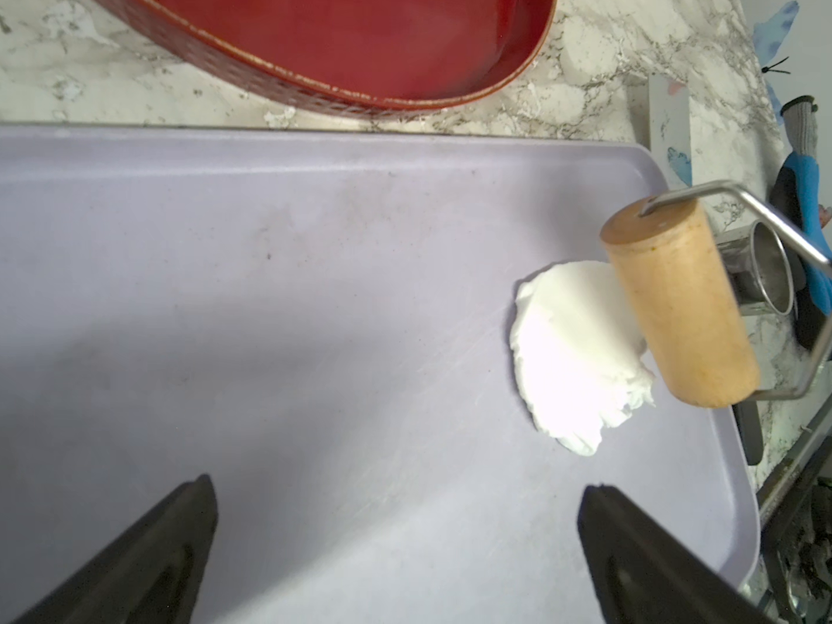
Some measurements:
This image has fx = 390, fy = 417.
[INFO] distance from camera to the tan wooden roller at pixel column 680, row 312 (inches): 6.5
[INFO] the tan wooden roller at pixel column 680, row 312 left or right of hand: right
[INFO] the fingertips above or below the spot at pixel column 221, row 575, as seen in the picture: above
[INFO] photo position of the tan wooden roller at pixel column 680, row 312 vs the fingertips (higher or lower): higher
